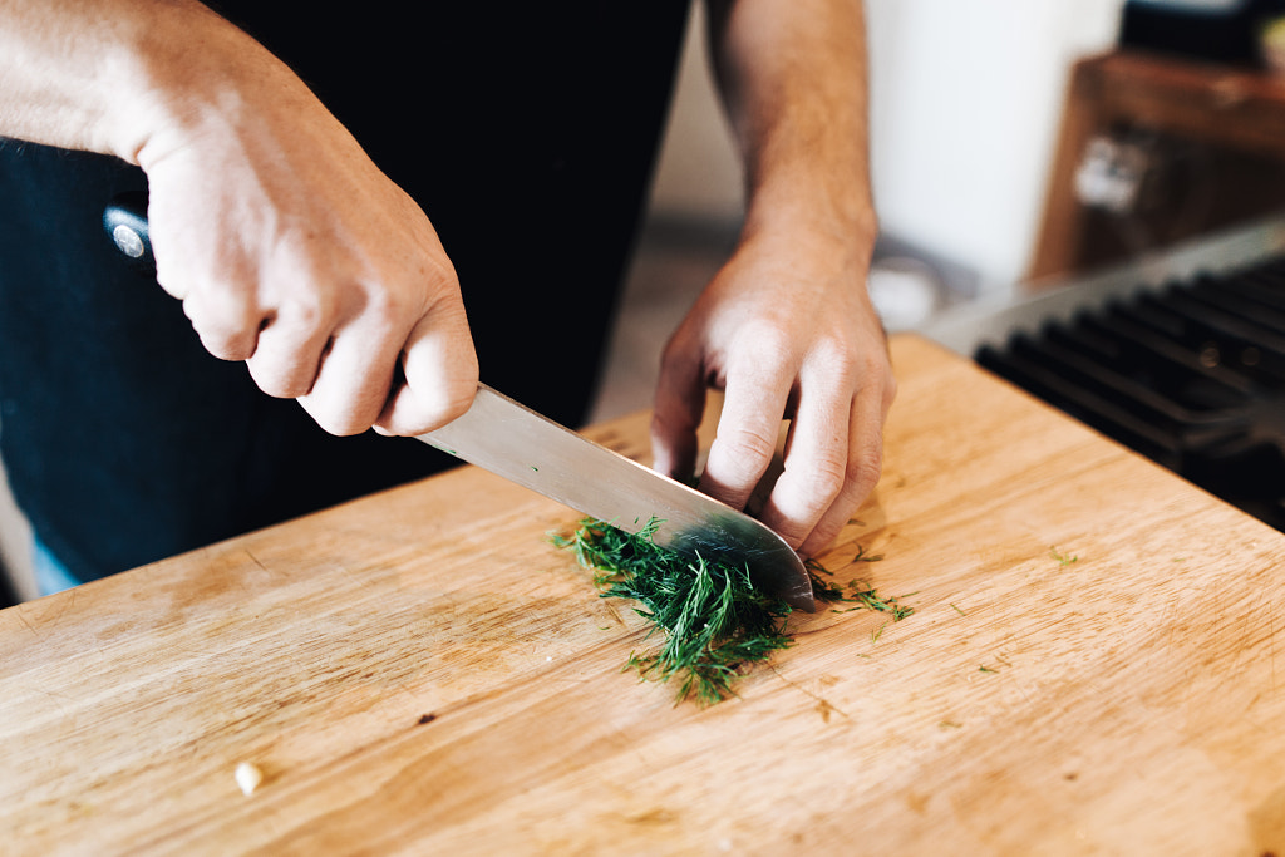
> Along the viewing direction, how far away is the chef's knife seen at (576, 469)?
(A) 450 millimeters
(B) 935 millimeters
A
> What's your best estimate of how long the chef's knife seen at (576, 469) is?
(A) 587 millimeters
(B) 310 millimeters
B
